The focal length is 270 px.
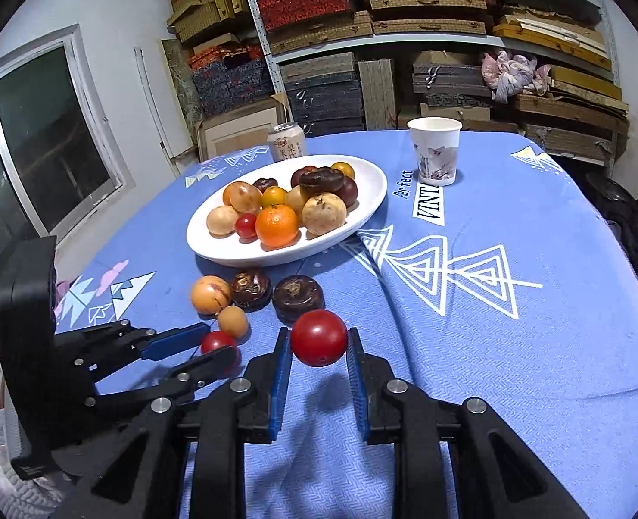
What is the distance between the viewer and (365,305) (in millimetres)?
211

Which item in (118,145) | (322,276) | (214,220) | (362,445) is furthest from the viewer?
(118,145)

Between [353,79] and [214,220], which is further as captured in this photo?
[353,79]

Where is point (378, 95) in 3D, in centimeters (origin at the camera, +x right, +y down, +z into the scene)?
(29.5, -82.4, 112.5)

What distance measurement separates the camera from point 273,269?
0.267 metres

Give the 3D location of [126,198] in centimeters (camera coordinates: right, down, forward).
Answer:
(-106.5, -34.5, 115.8)

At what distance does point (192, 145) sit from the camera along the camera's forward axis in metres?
1.496

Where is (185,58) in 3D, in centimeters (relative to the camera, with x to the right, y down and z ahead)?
(-87.8, -134.1, 121.7)

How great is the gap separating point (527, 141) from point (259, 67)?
1405 mm

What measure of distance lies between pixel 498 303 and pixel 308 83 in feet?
4.583

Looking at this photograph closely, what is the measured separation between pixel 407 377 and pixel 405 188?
0.258m

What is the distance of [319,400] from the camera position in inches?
6.19

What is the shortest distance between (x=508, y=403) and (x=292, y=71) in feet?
5.011

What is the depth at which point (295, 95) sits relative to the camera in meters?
1.237

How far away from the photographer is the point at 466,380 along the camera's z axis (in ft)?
0.448

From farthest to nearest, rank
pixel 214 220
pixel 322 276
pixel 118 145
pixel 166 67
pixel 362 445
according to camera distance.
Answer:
pixel 166 67, pixel 118 145, pixel 214 220, pixel 322 276, pixel 362 445

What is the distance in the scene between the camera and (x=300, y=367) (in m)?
0.181

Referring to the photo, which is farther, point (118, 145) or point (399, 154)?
point (118, 145)

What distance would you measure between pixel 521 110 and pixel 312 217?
1.187m

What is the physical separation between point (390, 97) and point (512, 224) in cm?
117.8

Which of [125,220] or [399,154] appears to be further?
[125,220]

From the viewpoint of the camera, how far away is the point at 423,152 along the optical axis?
0.308m

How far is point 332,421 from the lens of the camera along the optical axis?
144 millimetres
